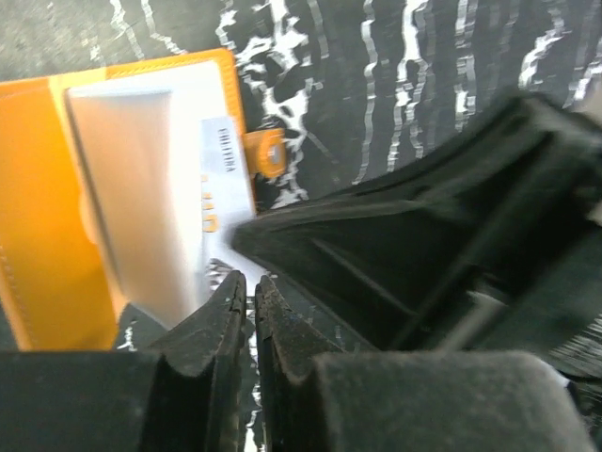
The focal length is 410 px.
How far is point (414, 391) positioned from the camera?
0.032 meters

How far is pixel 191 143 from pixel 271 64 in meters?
0.095

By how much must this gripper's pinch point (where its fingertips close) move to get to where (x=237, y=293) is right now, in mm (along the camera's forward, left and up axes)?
(-30, -1, -1)

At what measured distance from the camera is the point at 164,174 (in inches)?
5.30

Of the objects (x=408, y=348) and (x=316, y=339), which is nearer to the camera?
(x=316, y=339)

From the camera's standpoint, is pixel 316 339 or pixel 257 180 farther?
pixel 257 180

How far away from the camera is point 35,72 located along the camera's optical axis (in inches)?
5.76

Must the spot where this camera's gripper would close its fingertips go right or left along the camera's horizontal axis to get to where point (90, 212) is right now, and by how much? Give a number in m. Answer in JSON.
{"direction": "left", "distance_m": 0.062}

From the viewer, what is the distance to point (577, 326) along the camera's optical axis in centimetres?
12.8

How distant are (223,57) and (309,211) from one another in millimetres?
83

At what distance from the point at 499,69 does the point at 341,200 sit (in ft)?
0.816

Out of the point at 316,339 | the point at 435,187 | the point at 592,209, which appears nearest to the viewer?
the point at 316,339

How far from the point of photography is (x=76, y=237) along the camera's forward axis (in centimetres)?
14.3

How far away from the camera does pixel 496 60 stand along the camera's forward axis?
32.9 cm

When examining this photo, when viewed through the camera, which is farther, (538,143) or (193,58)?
(193,58)

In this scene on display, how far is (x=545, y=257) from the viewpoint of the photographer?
0.125 meters

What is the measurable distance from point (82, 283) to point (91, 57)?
91mm

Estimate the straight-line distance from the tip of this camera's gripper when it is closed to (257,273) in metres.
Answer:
0.033

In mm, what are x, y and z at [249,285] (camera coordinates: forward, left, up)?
(182, 23, -27)

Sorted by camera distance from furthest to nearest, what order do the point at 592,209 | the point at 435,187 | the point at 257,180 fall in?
the point at 257,180, the point at 435,187, the point at 592,209

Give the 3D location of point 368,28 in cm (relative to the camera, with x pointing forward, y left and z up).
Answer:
(24.3, -3.8, 11.5)

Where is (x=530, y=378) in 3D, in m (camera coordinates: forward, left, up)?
(0.034, -0.018, -0.012)

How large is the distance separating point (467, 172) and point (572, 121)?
2.9 centimetres

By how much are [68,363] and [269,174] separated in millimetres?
163

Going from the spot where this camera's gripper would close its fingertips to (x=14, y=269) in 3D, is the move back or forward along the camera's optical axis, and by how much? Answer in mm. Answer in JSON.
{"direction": "back", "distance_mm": 27}

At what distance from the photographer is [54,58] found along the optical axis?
149 millimetres

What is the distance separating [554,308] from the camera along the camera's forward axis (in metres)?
0.125
